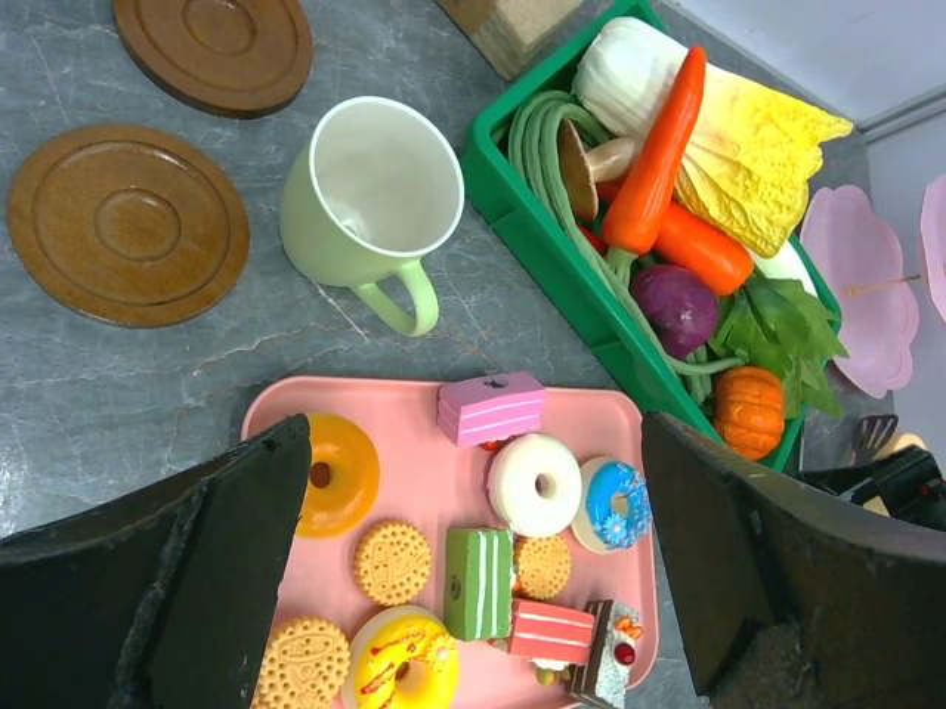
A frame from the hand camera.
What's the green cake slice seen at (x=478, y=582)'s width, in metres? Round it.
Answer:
0.04 m.
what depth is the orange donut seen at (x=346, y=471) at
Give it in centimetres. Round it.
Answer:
32 cm.
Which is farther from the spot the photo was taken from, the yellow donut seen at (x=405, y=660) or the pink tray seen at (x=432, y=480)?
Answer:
The pink tray.
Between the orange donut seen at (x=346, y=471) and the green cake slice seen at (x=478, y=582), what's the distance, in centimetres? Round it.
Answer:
11 cm.
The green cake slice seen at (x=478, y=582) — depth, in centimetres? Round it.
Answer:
35 cm.
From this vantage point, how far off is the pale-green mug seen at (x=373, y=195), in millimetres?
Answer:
347 mm.
